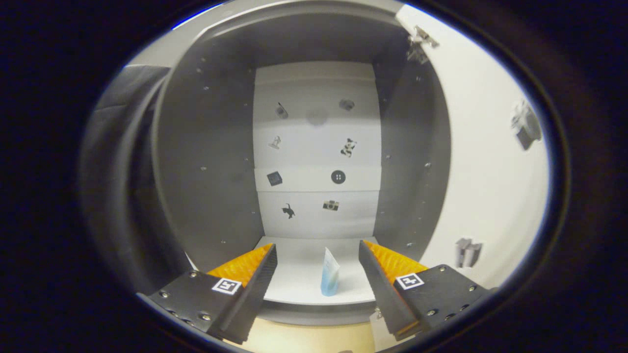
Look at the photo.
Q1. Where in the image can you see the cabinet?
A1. column 216, row 162

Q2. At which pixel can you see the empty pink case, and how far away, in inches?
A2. I can't spot any empty pink case.

